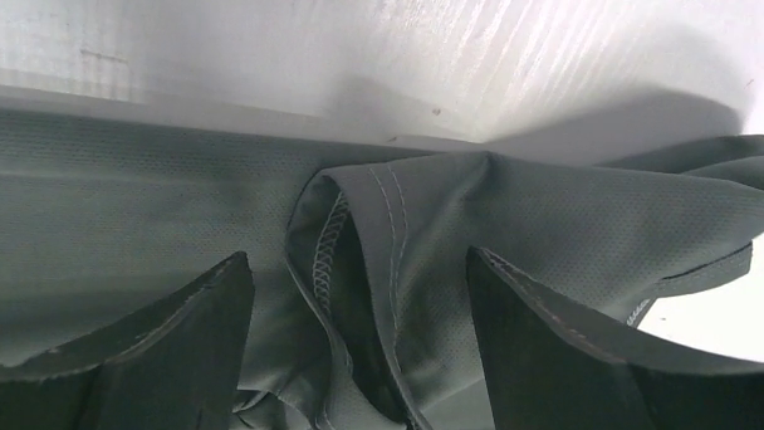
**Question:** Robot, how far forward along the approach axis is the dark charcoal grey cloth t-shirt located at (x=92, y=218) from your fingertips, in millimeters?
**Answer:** 10 millimeters along the approach axis.

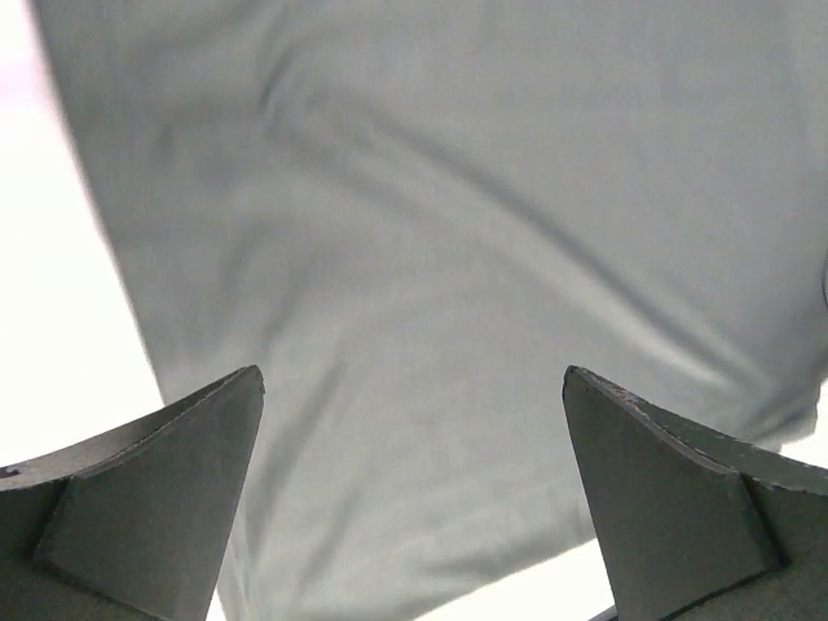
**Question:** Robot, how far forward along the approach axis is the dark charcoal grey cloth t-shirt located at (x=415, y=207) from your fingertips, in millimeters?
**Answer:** 111 millimeters along the approach axis.

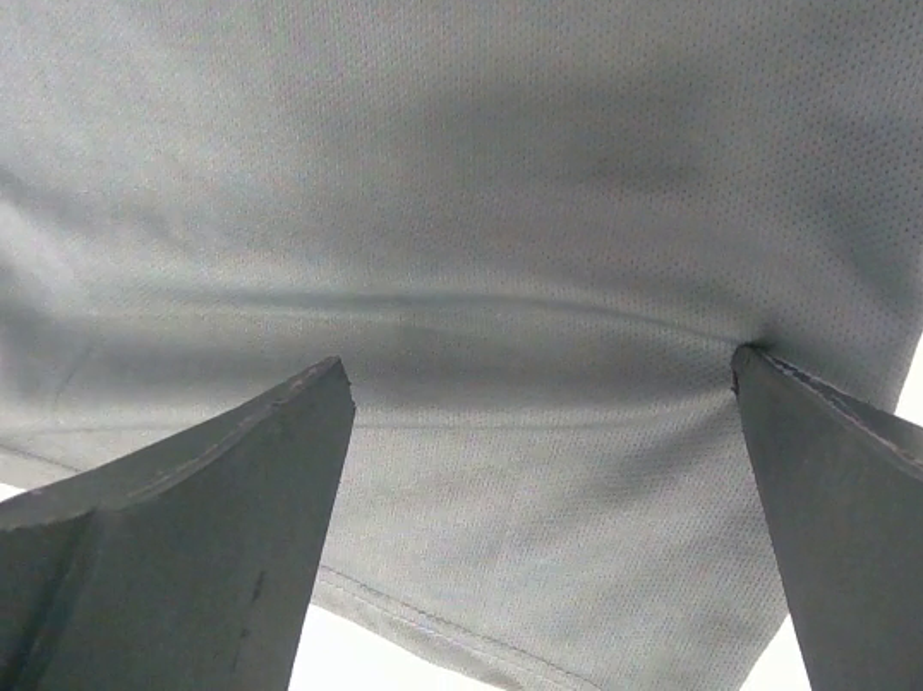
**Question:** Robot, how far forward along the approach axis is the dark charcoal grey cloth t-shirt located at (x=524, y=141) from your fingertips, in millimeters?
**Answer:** 36 millimeters along the approach axis.

